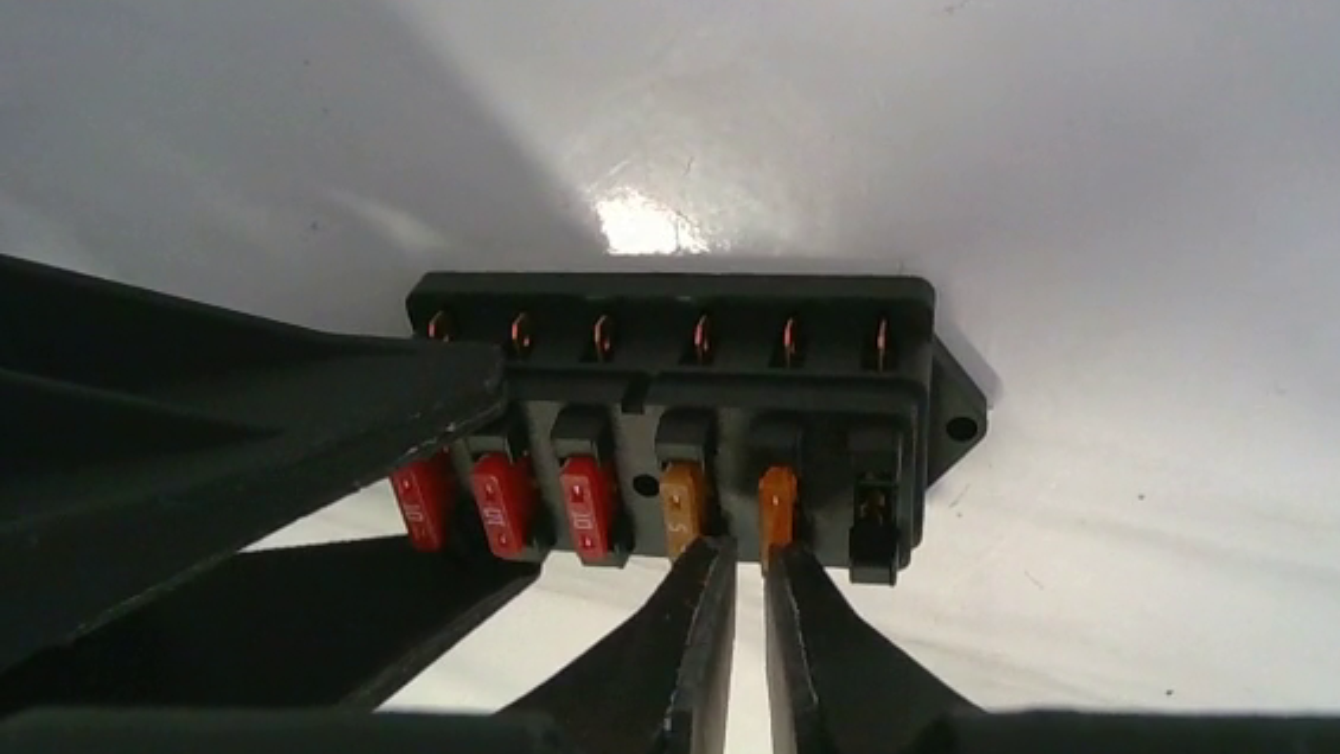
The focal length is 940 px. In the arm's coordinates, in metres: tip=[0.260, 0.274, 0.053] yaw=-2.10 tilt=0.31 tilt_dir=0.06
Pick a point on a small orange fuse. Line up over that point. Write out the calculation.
Small orange fuse: at (776, 487)
Spot straight below the gripper: (747, 502)
Error right in the picture: about 0.006 m
Error up in the picture: about 0.009 m
Picture right, in the arm's axes = (cos(yaw), sin(yaw)) = (cos(-2.10), sin(-2.10)) = (-0.505, -0.863)
Picture up, in the arm's axes = (-sin(yaw), cos(yaw)) = (0.863, -0.505)
Move = error right * picture right + error up * picture up = 0.006 * (-0.505, -0.863) + 0.009 * (0.863, -0.505) = (0.005, -0.010) m
Goal = tip + move = (0.260, 0.274) + (0.005, -0.010) = (0.265, 0.264) m
Length of the move = sqrt(0.005^2 + (-0.010)^2) = 0.011 m
Lined up to begin with (within 0.02 m)? 0.011 < 0.02, so yes
